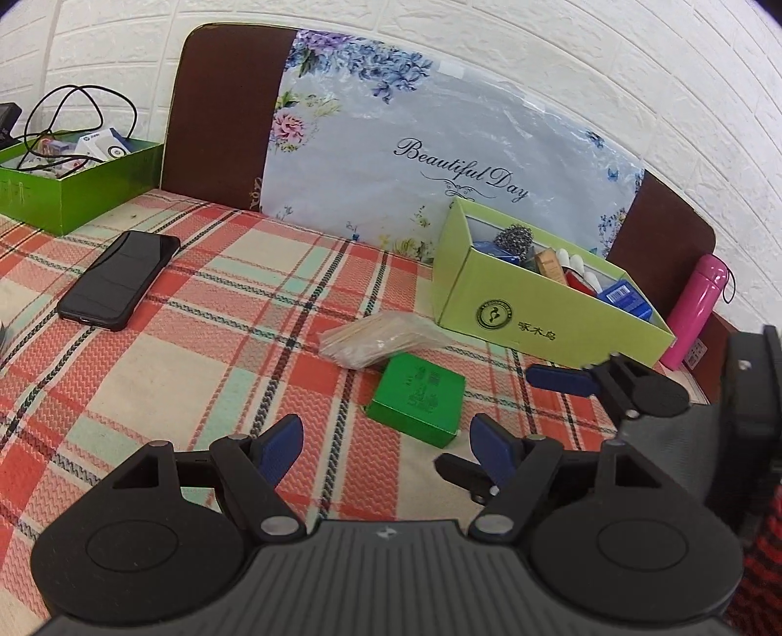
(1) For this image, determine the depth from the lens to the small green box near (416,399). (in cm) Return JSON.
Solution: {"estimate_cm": 24.6}
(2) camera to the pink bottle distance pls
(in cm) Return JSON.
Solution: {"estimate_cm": 42.1}
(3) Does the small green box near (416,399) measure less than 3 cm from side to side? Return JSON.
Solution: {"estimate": false}
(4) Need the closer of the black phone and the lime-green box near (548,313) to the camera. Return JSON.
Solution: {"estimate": "black phone"}
